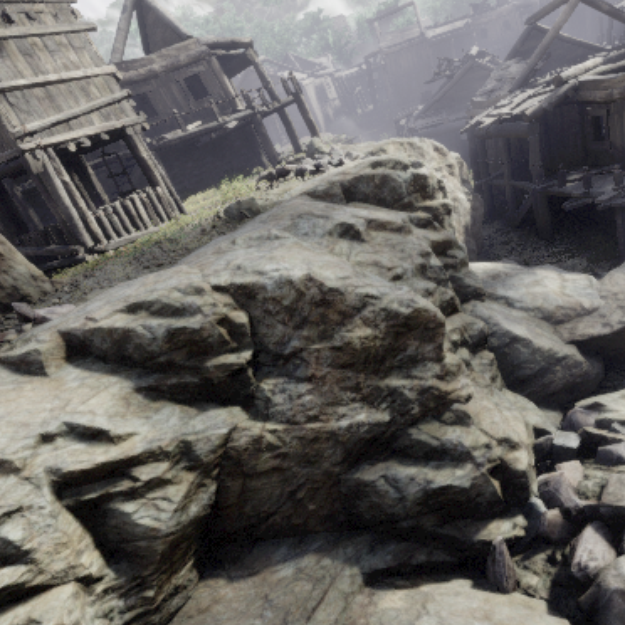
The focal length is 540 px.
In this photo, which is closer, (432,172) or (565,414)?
(565,414)

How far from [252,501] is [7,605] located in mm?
3329

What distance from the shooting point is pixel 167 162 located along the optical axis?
25452 millimetres

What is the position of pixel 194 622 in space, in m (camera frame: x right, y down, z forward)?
(-1.68, 4.46, 7.54)

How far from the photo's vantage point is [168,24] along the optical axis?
26318mm

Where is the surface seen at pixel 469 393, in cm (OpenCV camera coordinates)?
(290, 150, 946)

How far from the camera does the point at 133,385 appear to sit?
830cm

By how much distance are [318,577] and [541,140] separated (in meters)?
22.4

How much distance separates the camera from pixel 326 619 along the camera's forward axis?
7.53 m

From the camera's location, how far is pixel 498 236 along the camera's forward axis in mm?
24374

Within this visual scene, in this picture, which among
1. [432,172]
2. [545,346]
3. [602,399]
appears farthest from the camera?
[432,172]

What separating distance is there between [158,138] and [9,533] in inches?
742

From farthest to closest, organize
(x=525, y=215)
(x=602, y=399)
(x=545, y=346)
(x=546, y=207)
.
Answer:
(x=525, y=215), (x=546, y=207), (x=545, y=346), (x=602, y=399)

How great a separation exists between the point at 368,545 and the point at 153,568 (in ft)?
11.5

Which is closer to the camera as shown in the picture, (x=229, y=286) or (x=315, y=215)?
(x=229, y=286)

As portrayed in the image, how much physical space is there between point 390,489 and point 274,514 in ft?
6.40

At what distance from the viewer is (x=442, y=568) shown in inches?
339

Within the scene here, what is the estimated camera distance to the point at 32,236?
635 inches

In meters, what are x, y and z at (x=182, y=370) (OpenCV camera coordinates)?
(-1.93, 0.94, 8.60)

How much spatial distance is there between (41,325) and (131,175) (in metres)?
14.3

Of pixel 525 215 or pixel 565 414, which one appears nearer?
pixel 565 414

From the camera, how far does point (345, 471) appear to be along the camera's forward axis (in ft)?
28.8

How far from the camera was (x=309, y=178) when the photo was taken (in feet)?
57.5
